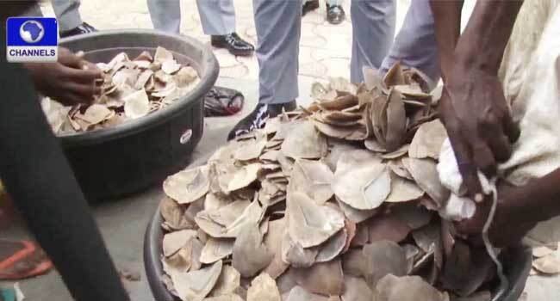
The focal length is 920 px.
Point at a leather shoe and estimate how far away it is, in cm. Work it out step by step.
Position in the image: (260, 118)
Endpoints: (227, 135), (295, 101)
Size in pixels = sqrt((295 - 227)^2 + (135 - 101)^2) = 76 px
Physical size: about 23.2 cm
Distance from the camera = focal length * physical size / size in pixels = 920 * 23.2 / 76 = 280.8 cm
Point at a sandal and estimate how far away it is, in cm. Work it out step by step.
Position in the image: (222, 101)
Endpoints: (204, 105), (244, 99)
Size in pixels = sqrt((244 - 204)^2 + (105 - 99)^2) = 40 px
Physical size: about 13.3 cm
Distance from the camera = focal length * physical size / size in pixels = 920 * 13.3 / 40 = 305.9 cm
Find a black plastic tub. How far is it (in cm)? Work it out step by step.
Position in the image: (146, 134)
Endpoints: (108, 198), (173, 34)
Size in pixels = sqrt((173 - 108)^2 + (198 - 34)^2) = 176 px
Physical size: about 49.0 cm
Distance from the camera = focal length * physical size / size in pixels = 920 * 49.0 / 176 = 256.1 cm
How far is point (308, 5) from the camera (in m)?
4.08
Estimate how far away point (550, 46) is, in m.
1.74
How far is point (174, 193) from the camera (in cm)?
215.0
